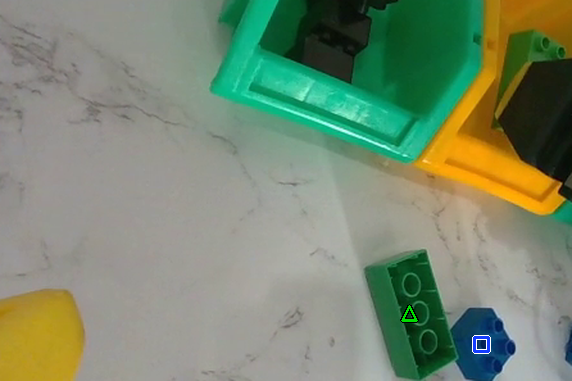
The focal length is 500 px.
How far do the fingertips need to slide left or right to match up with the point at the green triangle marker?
right 41 mm
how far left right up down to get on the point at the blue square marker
right 88 mm, down 168 mm
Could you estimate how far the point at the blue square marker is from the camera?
297 mm
